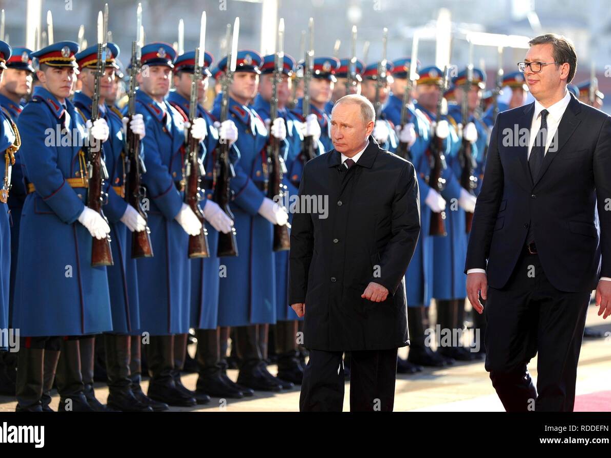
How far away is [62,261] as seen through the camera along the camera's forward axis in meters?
13.1

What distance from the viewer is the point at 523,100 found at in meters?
22.2

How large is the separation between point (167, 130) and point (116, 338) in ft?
4.92

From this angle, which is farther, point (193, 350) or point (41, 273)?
point (193, 350)

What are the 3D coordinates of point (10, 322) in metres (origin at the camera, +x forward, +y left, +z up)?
(13.98, 1.68, -0.53)

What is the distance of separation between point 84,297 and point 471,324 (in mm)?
12095

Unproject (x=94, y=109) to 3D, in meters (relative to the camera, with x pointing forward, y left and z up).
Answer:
(13.45, 1.15, 0.65)

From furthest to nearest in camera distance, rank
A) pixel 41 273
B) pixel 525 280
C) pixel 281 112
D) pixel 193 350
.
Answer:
pixel 193 350 > pixel 281 112 > pixel 41 273 > pixel 525 280

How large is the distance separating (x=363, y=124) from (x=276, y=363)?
773cm

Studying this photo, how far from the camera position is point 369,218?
1044cm

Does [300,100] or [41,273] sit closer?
[41,273]

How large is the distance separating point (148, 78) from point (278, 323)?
278cm

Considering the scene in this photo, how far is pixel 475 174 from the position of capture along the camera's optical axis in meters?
21.3

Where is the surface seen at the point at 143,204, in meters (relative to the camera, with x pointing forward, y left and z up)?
(14.58, 0.96, 0.15)

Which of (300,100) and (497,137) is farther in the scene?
(300,100)

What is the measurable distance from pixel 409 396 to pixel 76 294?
322cm

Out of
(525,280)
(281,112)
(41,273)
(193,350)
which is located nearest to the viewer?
(525,280)

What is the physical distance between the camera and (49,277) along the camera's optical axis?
13099mm

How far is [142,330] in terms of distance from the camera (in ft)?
48.4

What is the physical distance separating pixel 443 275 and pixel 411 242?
9.41 meters

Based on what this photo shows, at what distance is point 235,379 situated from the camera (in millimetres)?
17046

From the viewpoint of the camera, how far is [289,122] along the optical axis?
17.1m

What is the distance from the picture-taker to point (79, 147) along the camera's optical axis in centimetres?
1321
